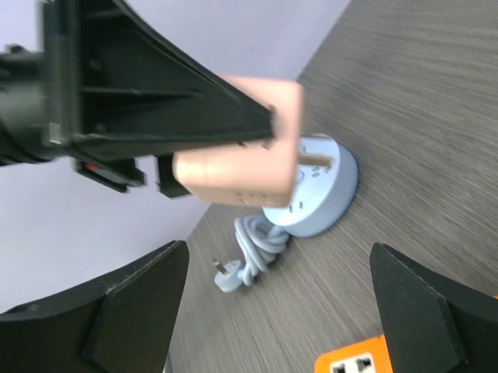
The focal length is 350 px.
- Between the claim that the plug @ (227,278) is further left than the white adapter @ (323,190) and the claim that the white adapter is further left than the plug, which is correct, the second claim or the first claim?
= the first claim
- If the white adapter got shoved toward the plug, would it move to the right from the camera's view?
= no
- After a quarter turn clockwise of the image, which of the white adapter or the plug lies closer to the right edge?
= the white adapter
